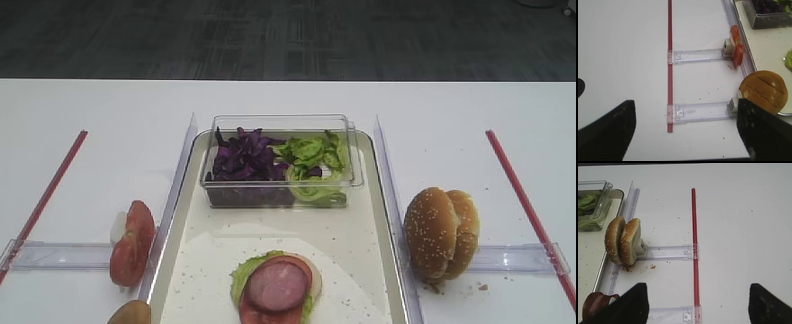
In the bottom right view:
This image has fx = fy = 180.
[request] If the gripper were to line up with the seeded bun halves at pixel (622, 241), would it shift left or right?
[reply] That's left.
[request] In the approach direction, what's the distance between the fingertips and the seeded bun halves at pixel (622, 241)? Give it in inches. Roughly is fine.
[reply] 8 inches more.
